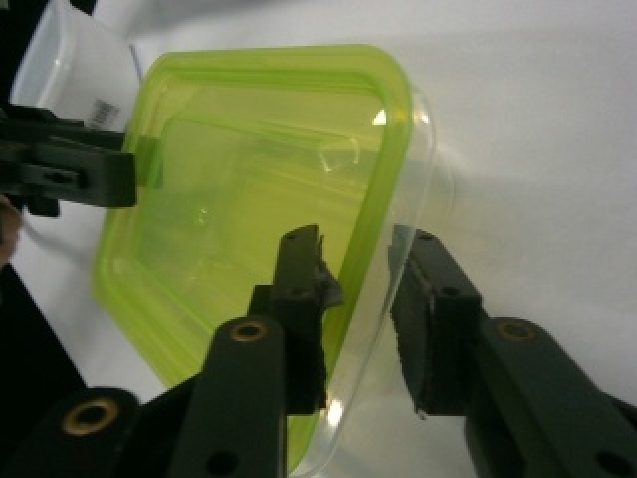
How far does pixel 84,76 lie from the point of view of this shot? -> 30.7 centimetres
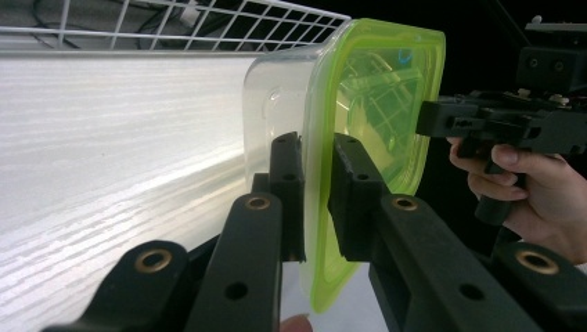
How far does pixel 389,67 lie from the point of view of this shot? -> 18.7 centimetres
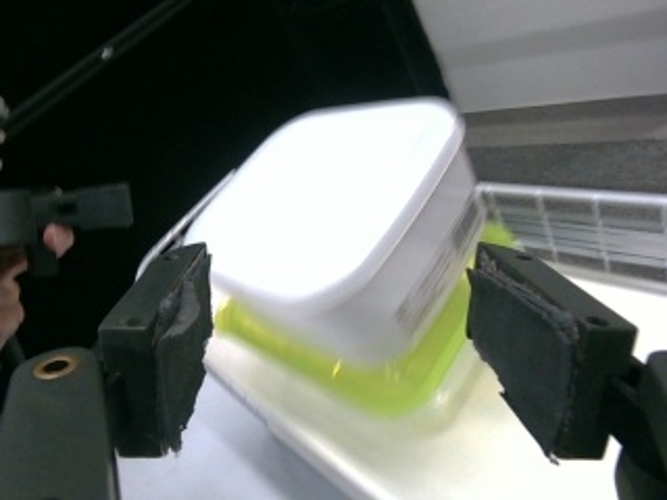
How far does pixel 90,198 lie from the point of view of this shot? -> 25.6 centimetres
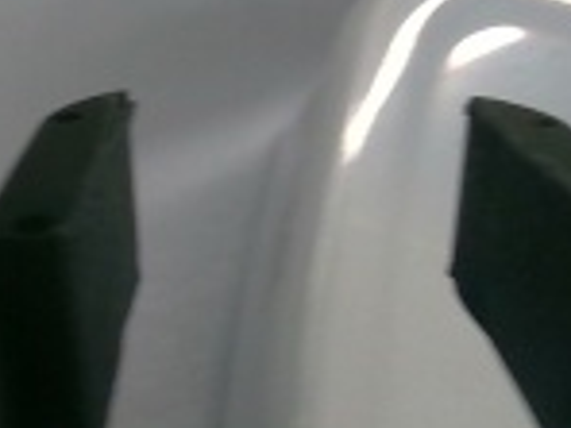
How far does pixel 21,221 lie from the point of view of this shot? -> 7.9 centimetres
